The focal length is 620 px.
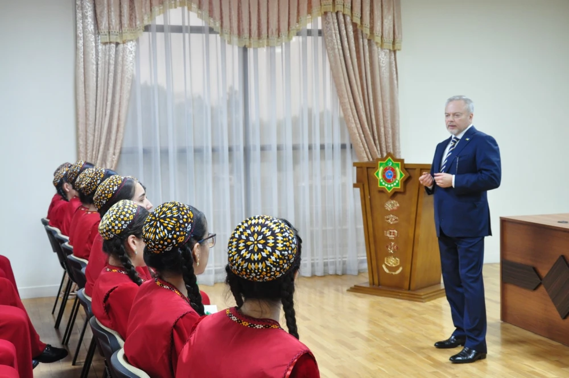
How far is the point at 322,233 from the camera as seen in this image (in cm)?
648

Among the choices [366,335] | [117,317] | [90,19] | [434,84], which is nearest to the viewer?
[117,317]

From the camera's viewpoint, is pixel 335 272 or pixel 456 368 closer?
pixel 456 368

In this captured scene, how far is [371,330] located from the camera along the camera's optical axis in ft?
14.5

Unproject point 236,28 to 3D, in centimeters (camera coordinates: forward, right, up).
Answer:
(606, -47, 158)

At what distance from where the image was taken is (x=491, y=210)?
6992 millimetres

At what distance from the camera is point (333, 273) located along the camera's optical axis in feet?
21.3

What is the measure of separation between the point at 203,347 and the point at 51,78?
4.84 m

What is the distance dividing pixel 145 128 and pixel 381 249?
2521mm

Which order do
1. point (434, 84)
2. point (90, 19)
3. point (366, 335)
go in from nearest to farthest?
point (366, 335), point (90, 19), point (434, 84)

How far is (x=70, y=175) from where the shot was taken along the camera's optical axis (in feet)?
16.2

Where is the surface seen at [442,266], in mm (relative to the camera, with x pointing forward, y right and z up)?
(3811, 979, -482)

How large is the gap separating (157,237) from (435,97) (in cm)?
533

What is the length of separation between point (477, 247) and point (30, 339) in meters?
2.49

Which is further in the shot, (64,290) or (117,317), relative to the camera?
(64,290)

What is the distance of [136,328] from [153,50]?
4.47 meters

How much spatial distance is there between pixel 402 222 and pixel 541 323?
152 centimetres

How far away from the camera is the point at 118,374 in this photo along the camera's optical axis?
164 cm

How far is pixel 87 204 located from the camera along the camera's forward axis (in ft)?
13.4

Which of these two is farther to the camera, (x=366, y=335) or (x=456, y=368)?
(x=366, y=335)

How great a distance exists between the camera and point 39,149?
5.67 m

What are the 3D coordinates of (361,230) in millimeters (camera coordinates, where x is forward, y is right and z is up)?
(6594, 824, -444)

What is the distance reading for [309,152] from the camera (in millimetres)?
6438
